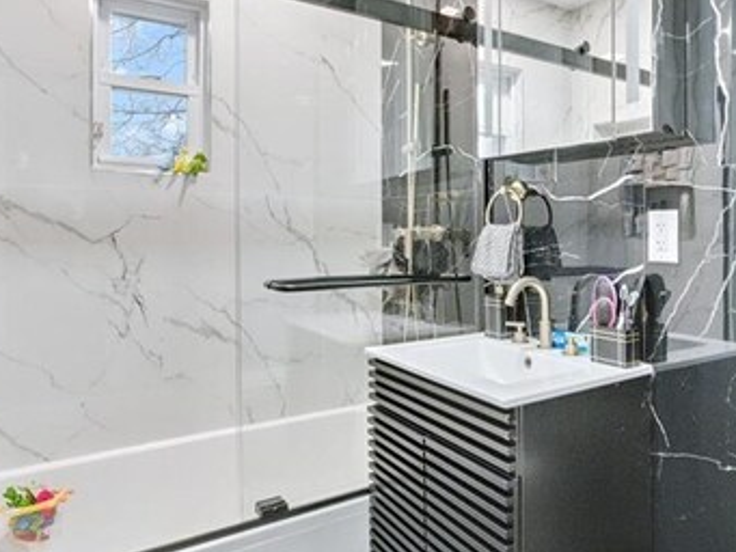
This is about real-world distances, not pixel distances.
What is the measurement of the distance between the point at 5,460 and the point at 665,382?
2101 millimetres

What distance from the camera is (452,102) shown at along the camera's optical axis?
2.11 meters

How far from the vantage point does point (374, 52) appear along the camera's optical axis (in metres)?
2.16

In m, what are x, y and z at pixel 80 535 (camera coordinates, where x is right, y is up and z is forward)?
(-0.88, -0.81, 2.07)

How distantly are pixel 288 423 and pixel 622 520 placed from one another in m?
1.28

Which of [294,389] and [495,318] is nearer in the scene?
[495,318]

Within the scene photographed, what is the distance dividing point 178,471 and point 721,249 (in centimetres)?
196

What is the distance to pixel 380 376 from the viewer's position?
1687 mm

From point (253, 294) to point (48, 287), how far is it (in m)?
0.67

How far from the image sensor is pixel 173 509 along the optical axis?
6.78 feet

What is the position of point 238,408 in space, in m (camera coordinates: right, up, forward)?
(-0.48, -0.50, 2.40)

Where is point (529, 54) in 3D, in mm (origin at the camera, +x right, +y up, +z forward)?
(500, 678, 1694)

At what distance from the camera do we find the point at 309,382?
235 cm

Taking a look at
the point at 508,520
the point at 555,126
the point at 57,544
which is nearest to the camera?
the point at 508,520

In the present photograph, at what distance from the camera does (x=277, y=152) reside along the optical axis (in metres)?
2.37

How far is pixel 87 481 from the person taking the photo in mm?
2238

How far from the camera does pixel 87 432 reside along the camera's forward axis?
90.0 inches

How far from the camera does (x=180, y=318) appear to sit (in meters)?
2.39

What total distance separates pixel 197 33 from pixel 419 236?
1.17 m

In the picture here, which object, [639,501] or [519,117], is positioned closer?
[639,501]

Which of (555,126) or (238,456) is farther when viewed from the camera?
(238,456)

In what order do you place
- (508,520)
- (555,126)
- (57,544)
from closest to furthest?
(508,520), (555,126), (57,544)

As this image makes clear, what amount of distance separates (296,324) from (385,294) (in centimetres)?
39
